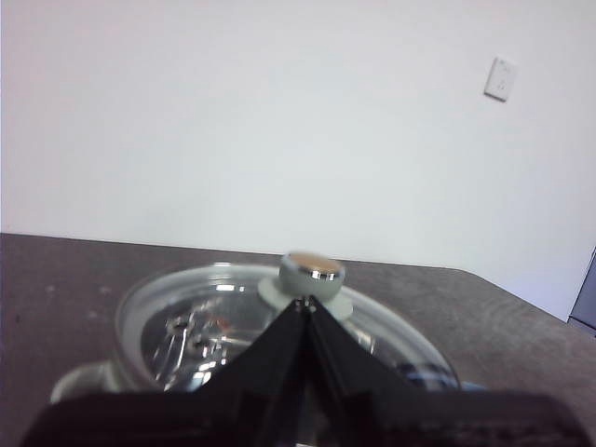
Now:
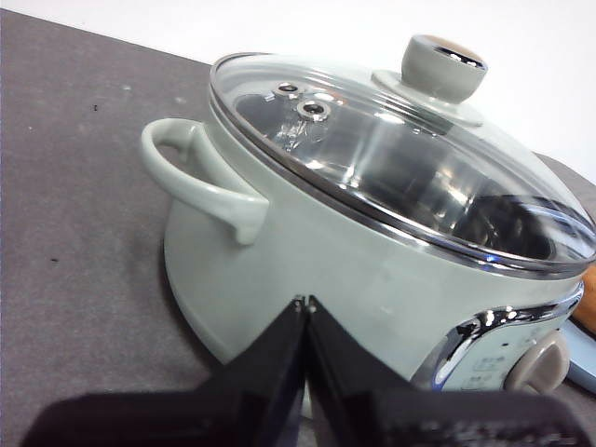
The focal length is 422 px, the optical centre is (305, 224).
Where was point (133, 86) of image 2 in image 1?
[57, 285]
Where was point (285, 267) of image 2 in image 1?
out of view
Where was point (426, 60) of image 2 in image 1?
[294, 277]
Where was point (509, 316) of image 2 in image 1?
out of view
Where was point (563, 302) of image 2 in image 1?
out of view
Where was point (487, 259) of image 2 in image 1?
out of view
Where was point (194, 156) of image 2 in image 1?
hidden
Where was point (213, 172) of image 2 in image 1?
hidden
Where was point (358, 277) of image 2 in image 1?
out of view
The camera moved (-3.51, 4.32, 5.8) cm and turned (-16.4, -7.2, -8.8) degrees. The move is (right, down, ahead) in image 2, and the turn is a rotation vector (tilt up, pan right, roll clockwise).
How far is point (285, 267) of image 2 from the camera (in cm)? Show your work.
In image 1: out of view, so can't triangulate
Estimated depth: about 19.1 cm
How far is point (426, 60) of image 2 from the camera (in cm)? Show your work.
In image 1: (294, 277)
Lens distortion: small
Without the rotation = (294, 277) rotated by (16.4, 7.2, 8.8) degrees = (349, 157)
Parallax in y = 157 - 60 = 97 px
Pixels from centre = 157 - 224 = -67 px
Depth = (focal length * move down - pixels from centre * move ahead) / parallax = (422 * 4.32 - (-67) * 5.8) / 97 = (1823.04 - (-388.6)) / 97 = 2211.64 / 97 = 22.8 cm
